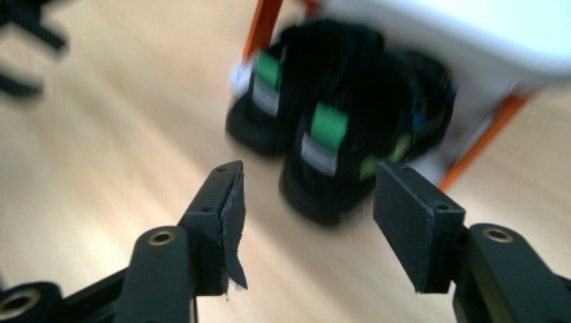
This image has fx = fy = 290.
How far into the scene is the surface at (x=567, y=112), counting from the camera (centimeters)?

28.4cm

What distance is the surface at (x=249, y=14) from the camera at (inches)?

14.9in

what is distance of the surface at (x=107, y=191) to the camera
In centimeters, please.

27.2cm

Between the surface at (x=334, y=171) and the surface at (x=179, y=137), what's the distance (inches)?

6.8in

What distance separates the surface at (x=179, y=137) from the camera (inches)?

11.6in

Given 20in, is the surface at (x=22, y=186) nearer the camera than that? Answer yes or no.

Yes

